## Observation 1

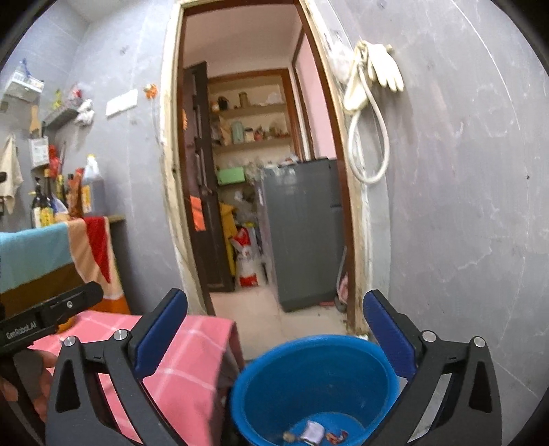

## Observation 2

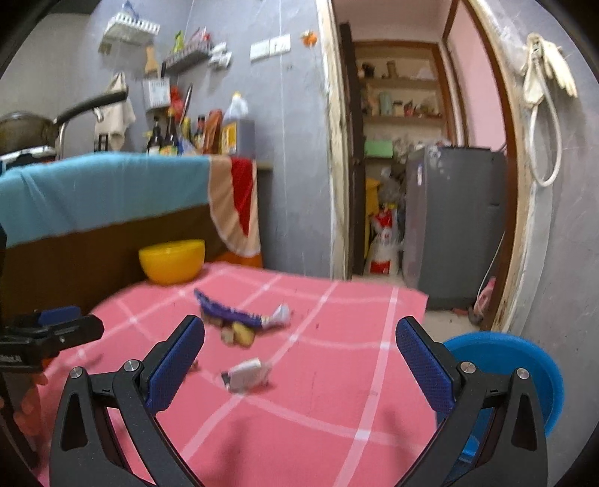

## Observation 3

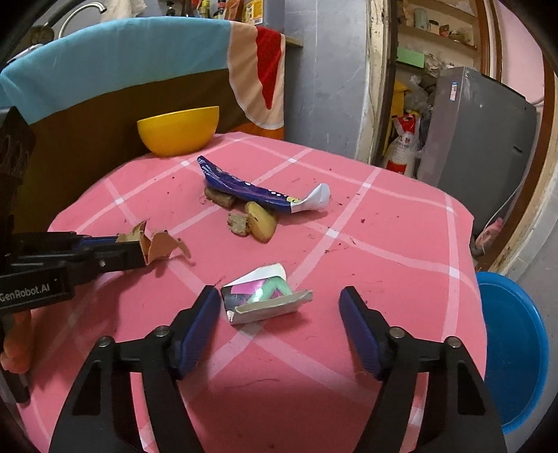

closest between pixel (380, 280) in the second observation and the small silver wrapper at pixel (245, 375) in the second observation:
small silver wrapper at pixel (245, 375) in the second observation
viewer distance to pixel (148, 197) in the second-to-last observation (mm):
356
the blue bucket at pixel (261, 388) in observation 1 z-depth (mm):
317
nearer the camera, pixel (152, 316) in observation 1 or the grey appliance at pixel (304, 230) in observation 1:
pixel (152, 316) in observation 1
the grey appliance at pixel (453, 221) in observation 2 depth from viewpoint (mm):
905
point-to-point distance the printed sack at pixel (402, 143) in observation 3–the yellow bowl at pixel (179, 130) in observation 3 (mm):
1439
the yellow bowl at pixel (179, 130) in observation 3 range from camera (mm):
248
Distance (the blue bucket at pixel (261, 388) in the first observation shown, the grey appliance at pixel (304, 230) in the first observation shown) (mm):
896
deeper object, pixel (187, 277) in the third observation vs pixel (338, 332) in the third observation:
pixel (187, 277) in the third observation
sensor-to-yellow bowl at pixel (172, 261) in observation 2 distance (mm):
348
